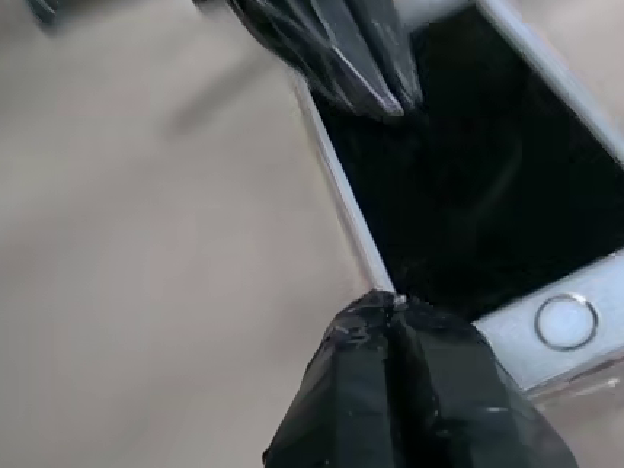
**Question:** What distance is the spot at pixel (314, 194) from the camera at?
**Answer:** Its depth is about 14.8 centimeters.

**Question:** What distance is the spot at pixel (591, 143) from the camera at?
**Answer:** Its depth is about 11.7 centimeters.

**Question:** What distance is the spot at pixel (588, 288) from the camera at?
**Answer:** Its depth is about 10.0 centimeters.

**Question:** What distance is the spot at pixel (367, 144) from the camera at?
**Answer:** Its depth is about 13.5 centimeters.

